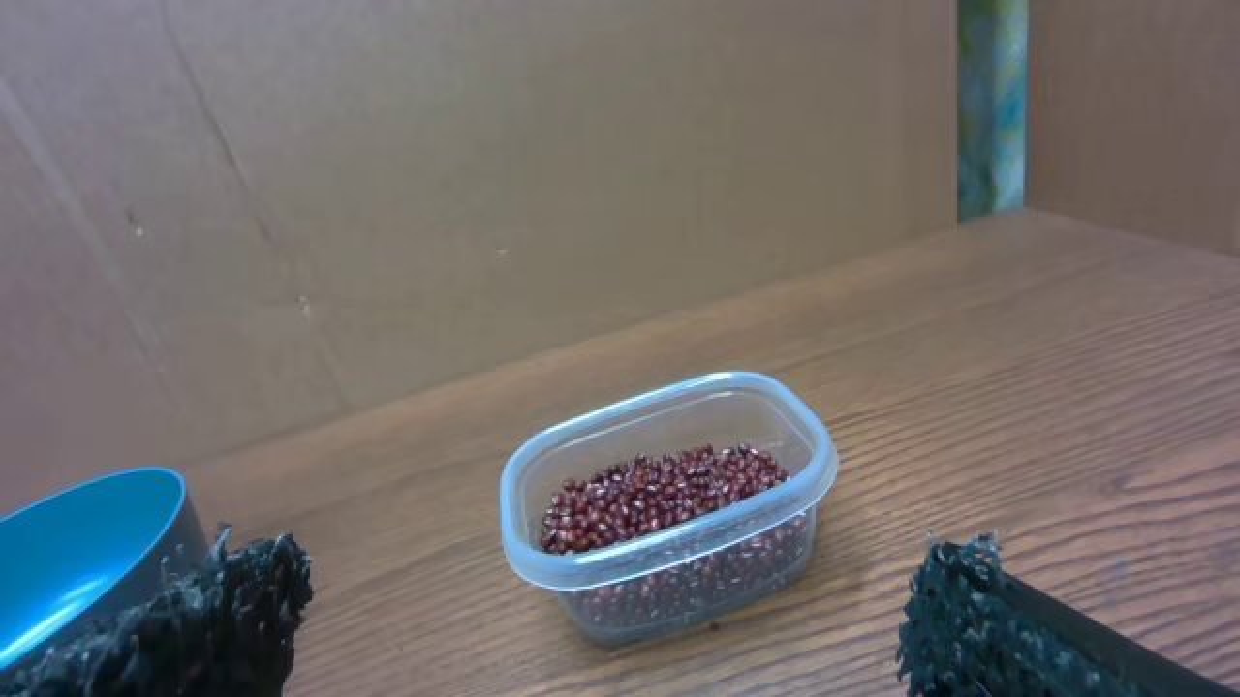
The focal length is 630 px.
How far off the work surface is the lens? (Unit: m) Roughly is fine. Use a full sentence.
The lens's height over the work surface is 0.25m.
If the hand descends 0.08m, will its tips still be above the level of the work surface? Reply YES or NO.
YES
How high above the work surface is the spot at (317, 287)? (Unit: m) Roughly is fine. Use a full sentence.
Relative to the work surface, the height of the spot at (317, 287) is 0.13m.
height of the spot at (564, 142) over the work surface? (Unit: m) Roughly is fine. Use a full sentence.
Measured up from the work surface, the spot at (564, 142) is at 0.19m.
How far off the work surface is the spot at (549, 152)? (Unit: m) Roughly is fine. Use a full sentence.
Relative to the work surface, the height of the spot at (549, 152) is 0.18m.
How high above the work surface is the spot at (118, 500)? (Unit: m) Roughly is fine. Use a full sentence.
Relative to the work surface, the height of the spot at (118, 500) is 0.09m.
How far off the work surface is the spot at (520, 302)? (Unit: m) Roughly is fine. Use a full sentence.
Measured up from the work surface, the spot at (520, 302) is at 0.06m.
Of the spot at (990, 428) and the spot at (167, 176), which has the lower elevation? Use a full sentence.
Of the spot at (990, 428) and the spot at (167, 176), the spot at (990, 428) is lower.
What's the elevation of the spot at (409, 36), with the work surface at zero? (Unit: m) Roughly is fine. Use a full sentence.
The spot at (409, 36) is 0.31m above the work surface.
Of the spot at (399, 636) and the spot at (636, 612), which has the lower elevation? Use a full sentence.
The one that's lower is the spot at (399, 636).
